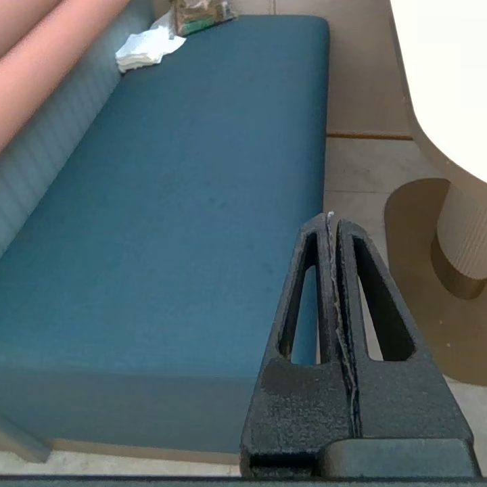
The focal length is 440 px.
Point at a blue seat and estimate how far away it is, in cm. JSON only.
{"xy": [105, 342], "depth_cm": 60.7}
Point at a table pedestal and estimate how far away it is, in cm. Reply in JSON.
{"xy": [469, 291], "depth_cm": 115.7}
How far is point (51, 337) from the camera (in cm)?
61.5
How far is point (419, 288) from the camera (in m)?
1.187
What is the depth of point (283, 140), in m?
0.912
